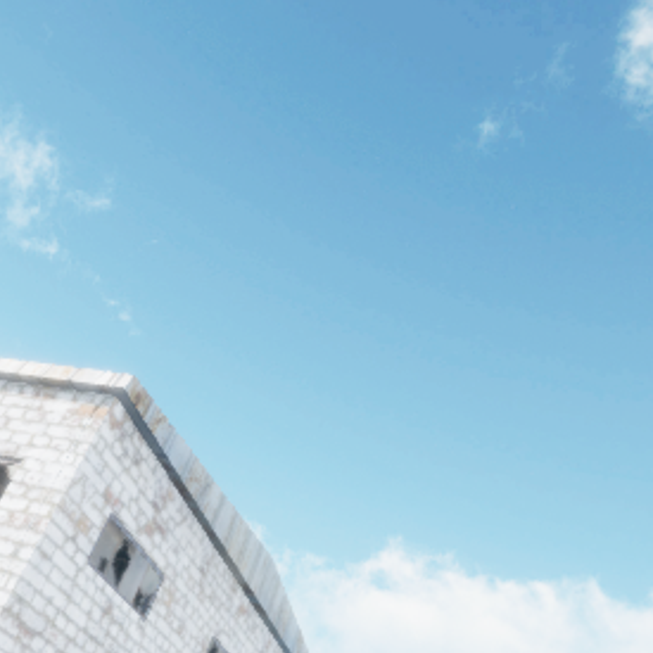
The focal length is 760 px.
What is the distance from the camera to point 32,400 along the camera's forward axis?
13.9 m

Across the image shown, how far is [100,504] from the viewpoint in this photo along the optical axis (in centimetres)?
1331

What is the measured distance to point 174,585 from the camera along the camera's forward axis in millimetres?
16170

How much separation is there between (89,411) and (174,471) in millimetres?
2647

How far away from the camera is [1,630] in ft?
36.2

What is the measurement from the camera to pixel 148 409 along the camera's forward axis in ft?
46.2

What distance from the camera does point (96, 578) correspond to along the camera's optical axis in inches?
524

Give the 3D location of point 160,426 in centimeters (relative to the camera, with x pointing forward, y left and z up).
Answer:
(1453, 327, -206)

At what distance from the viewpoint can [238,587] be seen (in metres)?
19.6

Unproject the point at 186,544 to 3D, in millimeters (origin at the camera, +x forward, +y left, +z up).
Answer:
(16565, 3190, -5036)

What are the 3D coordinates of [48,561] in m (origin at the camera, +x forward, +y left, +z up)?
(12.01, 4.58, -3.94)

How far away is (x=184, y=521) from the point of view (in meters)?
16.4

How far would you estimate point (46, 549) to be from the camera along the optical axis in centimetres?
1193

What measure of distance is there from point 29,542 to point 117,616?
3.24m
